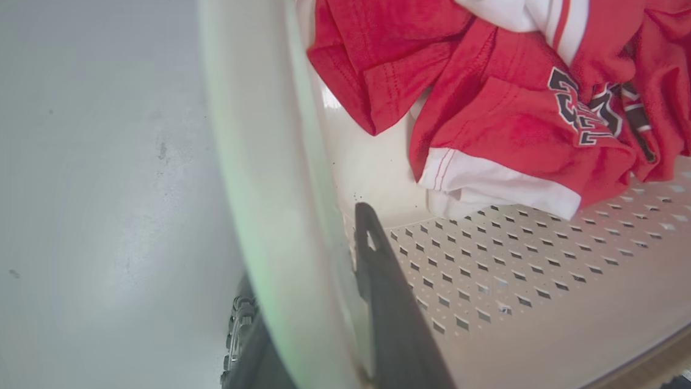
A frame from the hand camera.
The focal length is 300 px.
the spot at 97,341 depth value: 40.7 cm
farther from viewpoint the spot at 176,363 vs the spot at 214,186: the spot at 176,363
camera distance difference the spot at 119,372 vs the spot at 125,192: 8.0 cm
